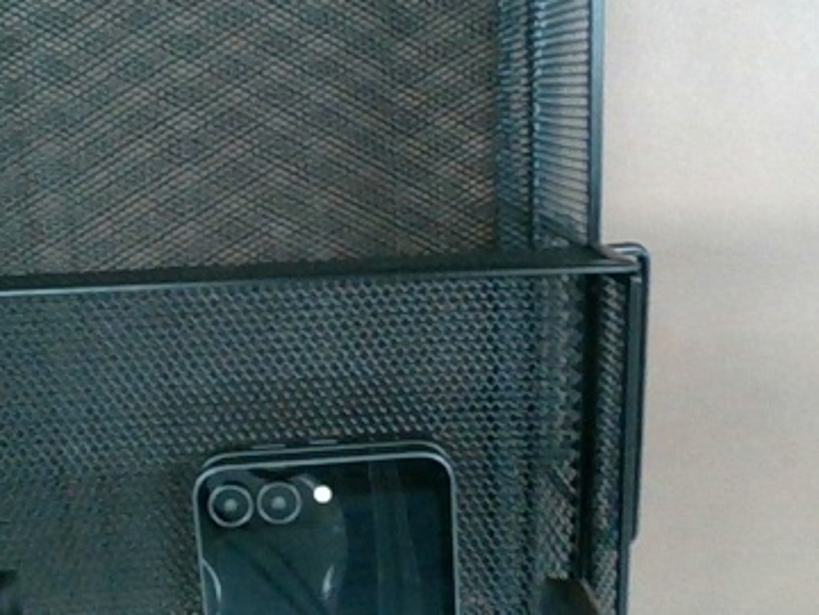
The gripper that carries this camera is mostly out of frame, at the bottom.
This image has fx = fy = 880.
forward gap from the gripper tips along the gripper's axis to the small black flip phone at (x=331, y=581)	7.8 cm
